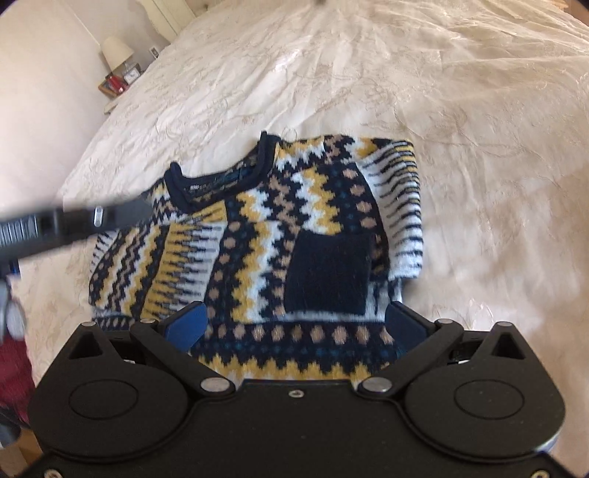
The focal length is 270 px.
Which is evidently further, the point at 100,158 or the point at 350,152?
the point at 100,158

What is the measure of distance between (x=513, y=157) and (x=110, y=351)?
10.86 inches

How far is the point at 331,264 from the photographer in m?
0.210

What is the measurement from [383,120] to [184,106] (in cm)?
44.6

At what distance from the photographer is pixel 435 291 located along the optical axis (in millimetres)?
171

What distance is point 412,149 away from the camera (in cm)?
22.5

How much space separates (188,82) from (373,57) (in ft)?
1.589

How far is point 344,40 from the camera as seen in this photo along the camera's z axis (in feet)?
1.366

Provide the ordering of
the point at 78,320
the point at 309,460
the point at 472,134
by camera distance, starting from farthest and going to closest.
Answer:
the point at 78,320 → the point at 472,134 → the point at 309,460

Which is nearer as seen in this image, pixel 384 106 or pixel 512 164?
pixel 512 164

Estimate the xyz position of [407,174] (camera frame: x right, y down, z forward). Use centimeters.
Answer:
(9.2, -5.9, 21.4)

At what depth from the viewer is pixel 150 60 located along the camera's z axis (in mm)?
1266

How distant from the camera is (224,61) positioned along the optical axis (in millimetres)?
569

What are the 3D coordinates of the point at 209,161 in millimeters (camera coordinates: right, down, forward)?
(-123, -114, 354)

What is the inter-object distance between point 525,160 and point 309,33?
56.1cm

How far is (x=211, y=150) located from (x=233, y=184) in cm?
10.9

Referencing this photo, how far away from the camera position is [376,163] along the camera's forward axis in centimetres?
23.7

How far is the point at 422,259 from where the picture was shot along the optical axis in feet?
0.609

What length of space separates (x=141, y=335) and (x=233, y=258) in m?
0.176

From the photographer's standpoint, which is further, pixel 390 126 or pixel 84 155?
pixel 84 155

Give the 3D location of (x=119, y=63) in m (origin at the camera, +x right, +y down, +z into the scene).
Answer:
(-1.086, -1.102, 1.118)

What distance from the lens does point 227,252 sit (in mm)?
255

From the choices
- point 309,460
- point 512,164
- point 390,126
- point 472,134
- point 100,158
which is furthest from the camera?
point 100,158
